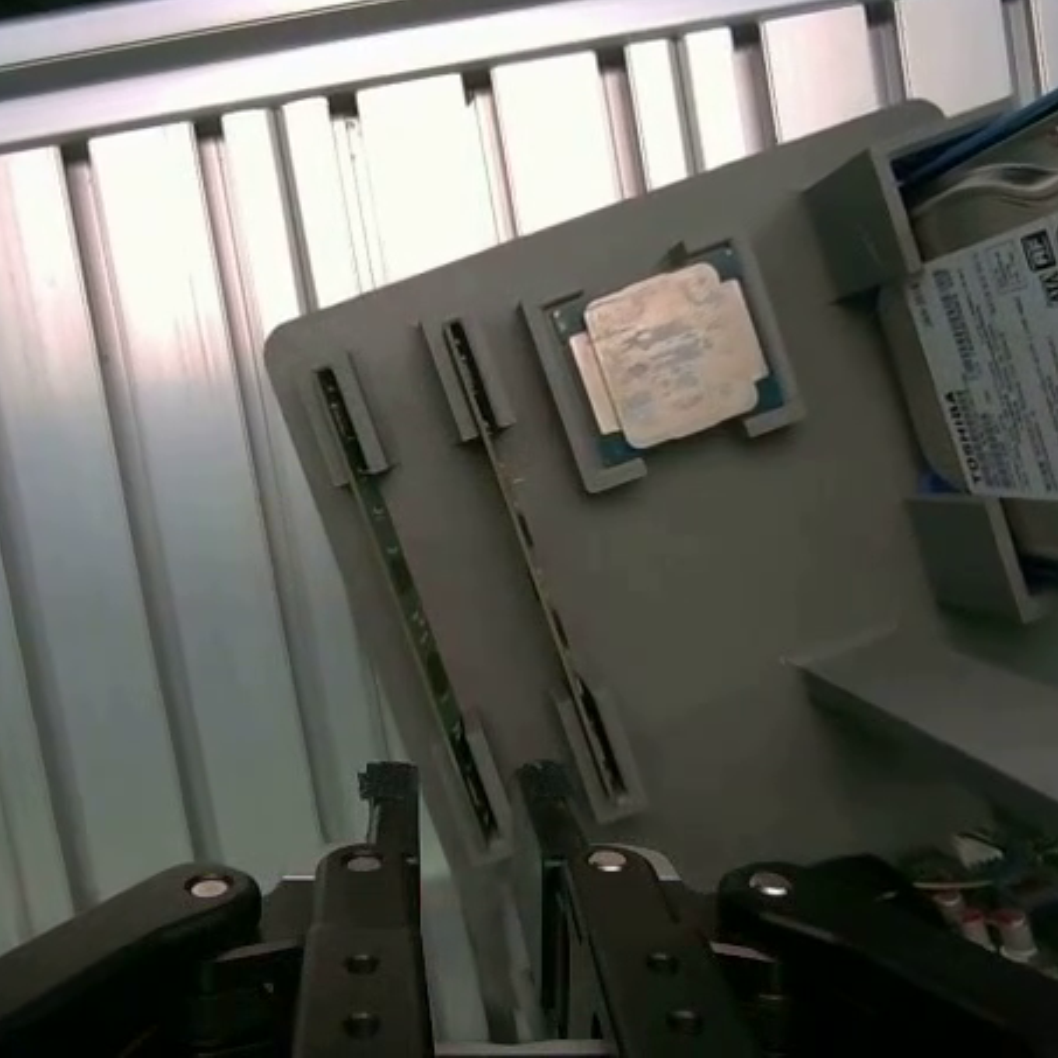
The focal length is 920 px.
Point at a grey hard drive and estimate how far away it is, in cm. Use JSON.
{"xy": [1054, 358], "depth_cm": 19.5}
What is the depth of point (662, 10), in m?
0.269
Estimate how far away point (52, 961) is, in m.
0.086
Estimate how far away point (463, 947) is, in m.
0.279
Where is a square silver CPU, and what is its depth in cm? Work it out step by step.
Position in the image: (678, 356)
Edges: (583, 385), (755, 327)
Apparent size = sqrt((755 - 583)^2 + (385 - 327)^2) = 182 px
Real size ≈ 5.0 cm
Distance from the camera = focal length * real size / apparent size = 920 * 5.0 / 182 = 25.3 cm
